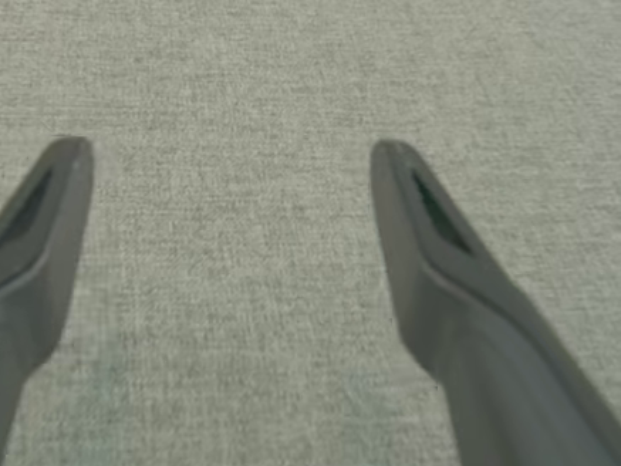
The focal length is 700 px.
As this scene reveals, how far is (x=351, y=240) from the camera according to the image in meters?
0.17

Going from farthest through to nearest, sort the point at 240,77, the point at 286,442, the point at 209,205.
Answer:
the point at 240,77, the point at 209,205, the point at 286,442

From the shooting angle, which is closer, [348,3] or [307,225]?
[307,225]

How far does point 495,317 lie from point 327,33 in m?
0.15

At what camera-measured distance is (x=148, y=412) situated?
133 millimetres

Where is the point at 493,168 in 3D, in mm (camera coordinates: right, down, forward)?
(48, -17, 189)

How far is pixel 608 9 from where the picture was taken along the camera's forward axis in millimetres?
251

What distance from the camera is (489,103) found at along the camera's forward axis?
0.672ft

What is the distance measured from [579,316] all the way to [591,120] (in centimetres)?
6.9

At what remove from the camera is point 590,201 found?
0.622 feet

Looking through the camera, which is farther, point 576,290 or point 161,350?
point 576,290

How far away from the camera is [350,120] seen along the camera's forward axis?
0.19 m

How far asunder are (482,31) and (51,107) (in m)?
0.14

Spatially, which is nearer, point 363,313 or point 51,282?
point 51,282

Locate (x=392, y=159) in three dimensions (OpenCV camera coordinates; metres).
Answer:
(0.012, -0.011, 0.101)

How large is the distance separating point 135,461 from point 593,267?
0.11 metres

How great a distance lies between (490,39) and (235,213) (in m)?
0.11

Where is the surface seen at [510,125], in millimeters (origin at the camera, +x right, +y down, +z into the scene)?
(56, -31, 201)

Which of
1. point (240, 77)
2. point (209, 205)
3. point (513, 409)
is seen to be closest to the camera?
point (513, 409)

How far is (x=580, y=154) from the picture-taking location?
0.20 metres

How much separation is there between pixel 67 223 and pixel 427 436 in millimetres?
88

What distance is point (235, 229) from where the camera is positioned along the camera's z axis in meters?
0.16

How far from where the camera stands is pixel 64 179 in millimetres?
89
